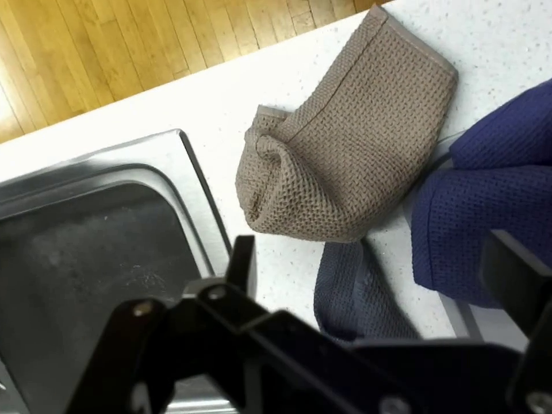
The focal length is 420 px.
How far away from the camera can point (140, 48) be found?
4.359ft

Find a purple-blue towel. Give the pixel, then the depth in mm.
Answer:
(545, 172), 265 mm

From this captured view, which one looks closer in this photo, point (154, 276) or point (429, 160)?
point (429, 160)

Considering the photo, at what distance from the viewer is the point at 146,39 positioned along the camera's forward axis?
4.316 ft

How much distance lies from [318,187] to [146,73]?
1207 mm

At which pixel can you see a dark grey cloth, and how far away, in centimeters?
[352,293], 39.7 centimeters

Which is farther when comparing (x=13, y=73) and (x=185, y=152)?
(x=13, y=73)

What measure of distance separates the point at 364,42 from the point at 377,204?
13.3 centimetres

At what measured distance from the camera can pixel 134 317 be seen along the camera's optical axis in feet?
0.34

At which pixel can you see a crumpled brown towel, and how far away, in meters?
[361, 138], 0.344 meters

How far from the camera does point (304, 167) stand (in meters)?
0.31

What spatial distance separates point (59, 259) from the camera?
2.037ft

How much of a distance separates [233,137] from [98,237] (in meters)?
0.28

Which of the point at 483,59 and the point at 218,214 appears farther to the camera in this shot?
the point at 218,214

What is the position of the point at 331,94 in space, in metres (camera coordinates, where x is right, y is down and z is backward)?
(0.048, -0.097, -0.356)

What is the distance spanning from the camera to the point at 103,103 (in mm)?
1428

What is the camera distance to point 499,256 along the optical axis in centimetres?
14.7

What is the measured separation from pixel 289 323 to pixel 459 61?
0.31 m

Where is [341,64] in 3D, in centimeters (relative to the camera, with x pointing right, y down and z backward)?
(5.5, -11.9, -34.8)

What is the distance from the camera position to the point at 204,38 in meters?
1.26
